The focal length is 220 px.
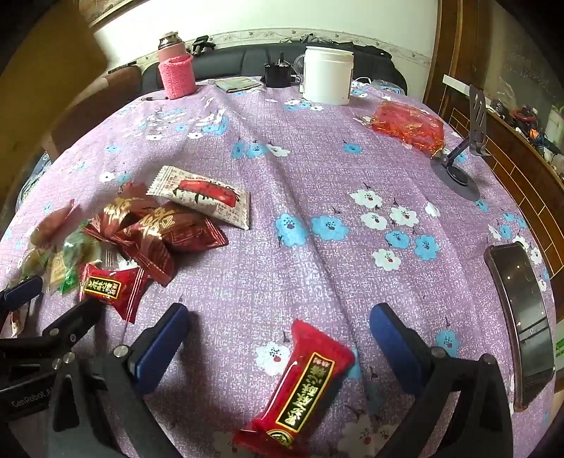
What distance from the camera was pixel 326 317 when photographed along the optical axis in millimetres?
103

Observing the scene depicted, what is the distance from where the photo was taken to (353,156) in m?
0.205

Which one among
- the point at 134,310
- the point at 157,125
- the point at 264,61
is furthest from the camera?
the point at 264,61

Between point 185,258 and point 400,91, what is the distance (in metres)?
1.208

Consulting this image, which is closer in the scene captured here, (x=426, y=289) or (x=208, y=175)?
(x=426, y=289)

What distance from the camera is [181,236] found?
12.0 cm

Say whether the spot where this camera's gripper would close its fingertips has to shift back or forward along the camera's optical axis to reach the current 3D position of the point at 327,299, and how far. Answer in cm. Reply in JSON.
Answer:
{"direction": "back", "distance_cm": 2.3}

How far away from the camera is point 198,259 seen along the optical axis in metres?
0.133

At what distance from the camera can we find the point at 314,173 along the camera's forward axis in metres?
0.184

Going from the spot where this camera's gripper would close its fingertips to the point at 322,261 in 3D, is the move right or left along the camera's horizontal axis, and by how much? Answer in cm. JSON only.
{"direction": "right", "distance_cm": 2.3}

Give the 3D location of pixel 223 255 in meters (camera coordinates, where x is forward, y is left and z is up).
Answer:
(0.135, 0.035, -0.008)

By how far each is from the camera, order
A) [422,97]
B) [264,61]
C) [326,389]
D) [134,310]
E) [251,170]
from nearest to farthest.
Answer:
[326,389], [134,310], [251,170], [264,61], [422,97]

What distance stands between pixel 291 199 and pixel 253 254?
45 millimetres

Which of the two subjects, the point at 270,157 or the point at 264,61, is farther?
the point at 264,61

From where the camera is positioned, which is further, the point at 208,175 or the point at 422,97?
the point at 422,97

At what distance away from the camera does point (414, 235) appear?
0.143 meters

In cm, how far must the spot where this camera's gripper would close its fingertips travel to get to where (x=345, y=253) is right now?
5.1

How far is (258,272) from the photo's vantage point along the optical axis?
127 millimetres

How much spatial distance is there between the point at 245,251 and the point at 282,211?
3.4 cm

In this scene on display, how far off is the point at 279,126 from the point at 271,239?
17.4cm

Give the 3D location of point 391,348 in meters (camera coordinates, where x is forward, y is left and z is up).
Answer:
(0.080, -0.051, -0.048)

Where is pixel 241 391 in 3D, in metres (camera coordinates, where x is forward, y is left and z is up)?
(0.086, 0.018, -0.073)

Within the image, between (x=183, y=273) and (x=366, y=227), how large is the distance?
0.129 meters

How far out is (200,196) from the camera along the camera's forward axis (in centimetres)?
13.1

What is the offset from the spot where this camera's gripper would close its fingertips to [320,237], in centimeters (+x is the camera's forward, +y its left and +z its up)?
(1.2, -2.6, 4.0)

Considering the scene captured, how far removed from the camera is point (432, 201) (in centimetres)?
16.6

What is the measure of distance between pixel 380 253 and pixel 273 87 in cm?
43.3
